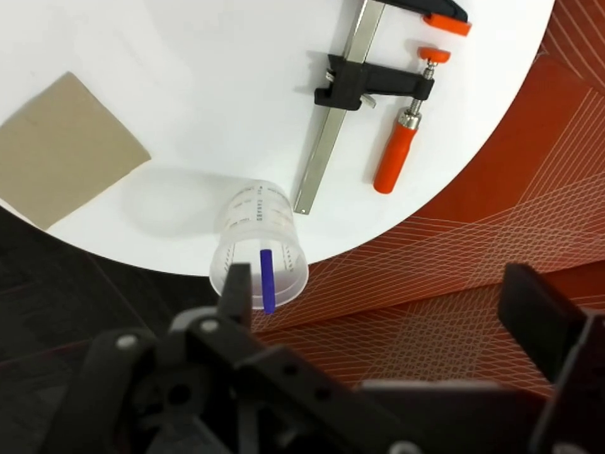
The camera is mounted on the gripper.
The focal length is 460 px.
closer to camera: pixel (292, 92) or pixel (569, 373)?
[a] pixel (292, 92) [b] pixel (569, 373)
Answer: b
How much distance lies between pixel (186, 167) and pixel (363, 250), point to point?
[a] 915 mm [b] 557 mm
Answer: b
What distance separates pixel (363, 250) from the camera?
[a] 520 mm [b] 281 mm [c] 965 mm
Answer: c
